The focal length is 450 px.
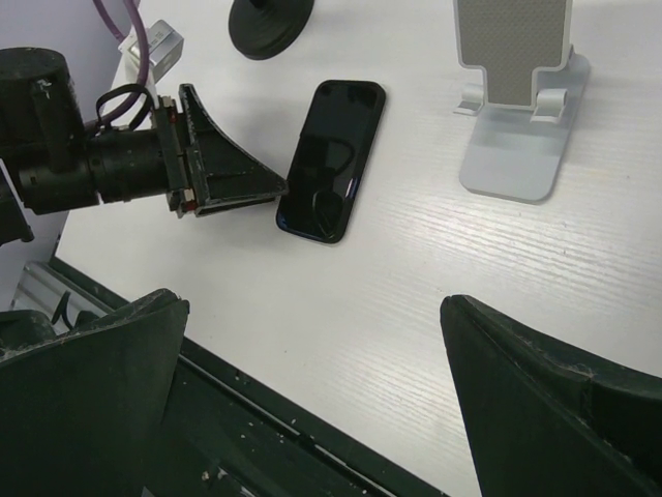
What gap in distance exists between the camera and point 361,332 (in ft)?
1.231

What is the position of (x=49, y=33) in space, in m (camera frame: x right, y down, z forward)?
(-0.405, -0.309, 0.623)

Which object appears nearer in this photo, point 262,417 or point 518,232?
point 518,232

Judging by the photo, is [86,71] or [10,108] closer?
[10,108]

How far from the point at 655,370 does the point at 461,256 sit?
0.449 feet

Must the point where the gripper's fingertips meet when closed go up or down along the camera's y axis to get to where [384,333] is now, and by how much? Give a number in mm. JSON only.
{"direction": "down", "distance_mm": 52}

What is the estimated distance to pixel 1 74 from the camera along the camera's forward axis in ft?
0.895

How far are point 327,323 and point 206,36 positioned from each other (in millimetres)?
400

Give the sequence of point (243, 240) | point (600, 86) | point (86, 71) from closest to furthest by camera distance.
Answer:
1. point (600, 86)
2. point (243, 240)
3. point (86, 71)

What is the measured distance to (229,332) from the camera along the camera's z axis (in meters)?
0.451

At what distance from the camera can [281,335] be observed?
1.368 feet

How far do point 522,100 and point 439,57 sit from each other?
11.8 cm

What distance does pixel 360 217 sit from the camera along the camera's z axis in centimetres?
39.4

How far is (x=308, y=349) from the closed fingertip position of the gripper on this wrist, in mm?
261

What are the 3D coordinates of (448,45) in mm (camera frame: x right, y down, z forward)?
(100, -172, 379)

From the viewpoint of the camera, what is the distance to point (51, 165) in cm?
31.4

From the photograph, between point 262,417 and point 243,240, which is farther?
point 243,240

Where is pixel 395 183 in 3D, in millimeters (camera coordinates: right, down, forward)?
(55, -55, 382)

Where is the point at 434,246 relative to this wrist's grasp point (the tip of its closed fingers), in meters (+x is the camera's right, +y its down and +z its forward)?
(0.088, -0.019, 0.206)

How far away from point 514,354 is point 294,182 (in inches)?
13.73

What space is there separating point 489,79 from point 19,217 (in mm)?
341

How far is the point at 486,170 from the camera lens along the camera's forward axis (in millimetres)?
337

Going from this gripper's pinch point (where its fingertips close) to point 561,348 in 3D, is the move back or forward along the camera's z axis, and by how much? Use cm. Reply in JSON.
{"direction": "back", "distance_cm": 5.2}

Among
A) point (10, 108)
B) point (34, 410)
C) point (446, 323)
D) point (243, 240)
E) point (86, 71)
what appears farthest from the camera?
point (86, 71)

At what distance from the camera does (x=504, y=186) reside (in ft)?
1.078

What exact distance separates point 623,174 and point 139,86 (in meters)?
0.357

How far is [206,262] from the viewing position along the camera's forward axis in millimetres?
485
